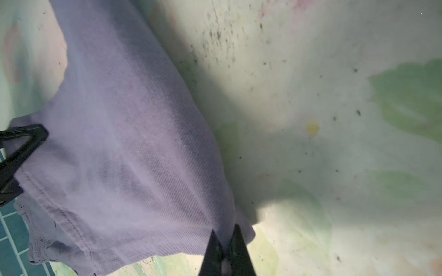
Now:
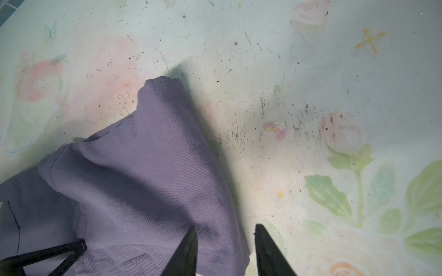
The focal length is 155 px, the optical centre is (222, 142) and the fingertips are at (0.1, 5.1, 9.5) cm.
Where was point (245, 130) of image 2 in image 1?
[231, 20]
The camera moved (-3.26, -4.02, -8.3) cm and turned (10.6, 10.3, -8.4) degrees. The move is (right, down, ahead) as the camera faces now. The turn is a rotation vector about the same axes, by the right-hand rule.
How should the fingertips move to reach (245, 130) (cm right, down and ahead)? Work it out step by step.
In image 1: (231, 20)
Lens distortion: small
Corrected for the turn = (231, 20) rotated by (-10.6, -10.3, 8.4) degrees = (217, 62)
Parallax in y = 62 - 130 = -68 px
Pixels from centre = 62 - 142 = -80 px
Depth = (focal length × move down - pixels from centre × move ahead) / parallax = (155 × (-4.02) - (-80) × (-8.3)) / (-68) = (-623.1 - 664) / (-68) = -1287.1 / (-68) = 18.9 cm
Right of the camera ≈ 2.8 cm
Down from the camera ≈ -1.3 cm
Offset = (right, down, depth) - fingertips = (2.8, -1.3, 18.9) - (0.1, 5.1, 9.5) = (2.7, -6.4, 9.4) cm
Between the fingers? no
